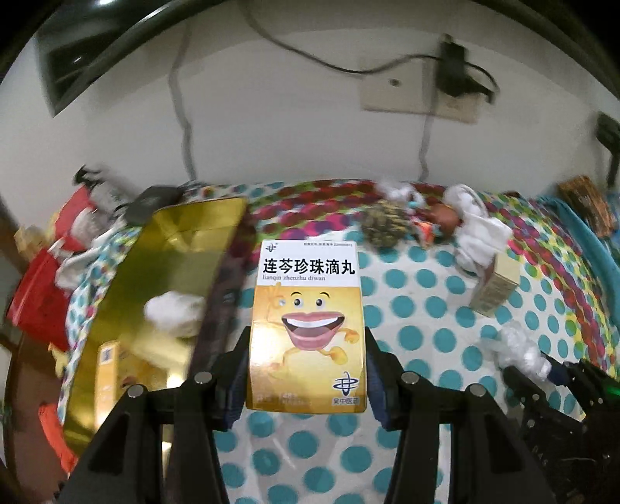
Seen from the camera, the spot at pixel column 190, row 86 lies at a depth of 0.248 metres.
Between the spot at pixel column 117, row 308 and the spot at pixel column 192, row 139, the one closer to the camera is the spot at pixel column 117, row 308.
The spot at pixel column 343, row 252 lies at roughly 0.122 metres from the camera.
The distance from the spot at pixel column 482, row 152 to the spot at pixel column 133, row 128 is 0.603 metres.
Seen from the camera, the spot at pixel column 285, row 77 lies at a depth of 0.238 metres.
